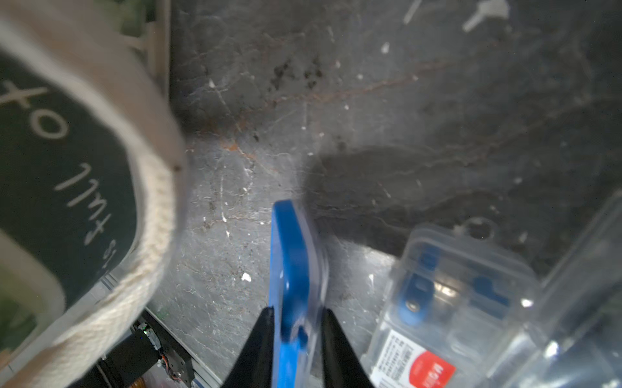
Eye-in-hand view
### What is the Euclidean distance between the red label located at <424, 366> and the spot at <237, 31>? Report lengths in meters. Number only.
0.182

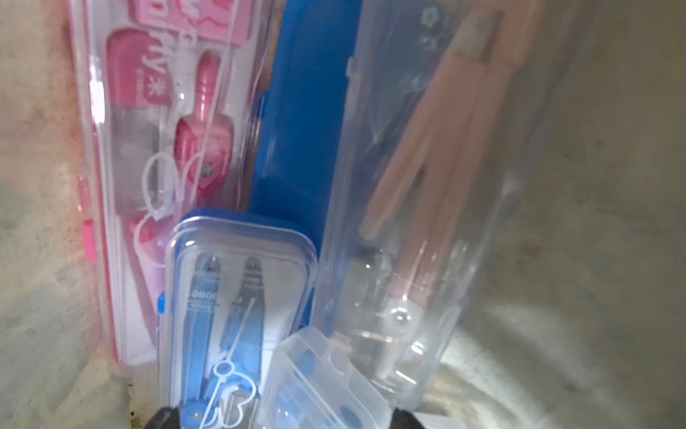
### What is the Euclidean distance between the spot at <484, 293> and the spot at <496, 327>? Report lengths in meters. Number only.
0.012

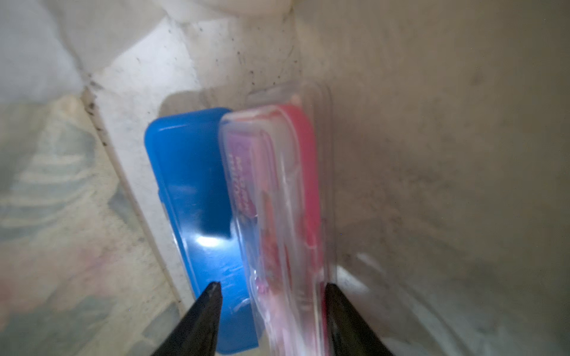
### What is the Euclidean distance between the spot at <317, 288> and the blue case located at <191, 184>? Report lengths in meters. Number only.
0.073

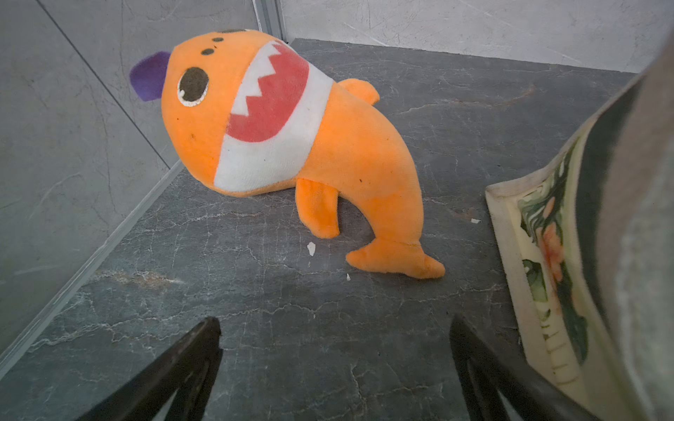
### What is the Euclidean distance between the spot at <358, 275> and the orange plush shark located at <291, 146>? Report lengths in meters. Number only.
0.092

